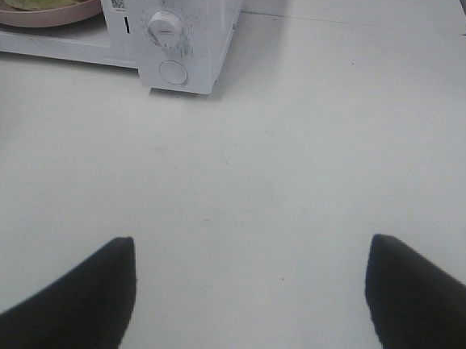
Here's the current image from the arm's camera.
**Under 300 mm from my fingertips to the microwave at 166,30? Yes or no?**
no

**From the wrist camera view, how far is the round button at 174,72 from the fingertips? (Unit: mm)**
417 mm

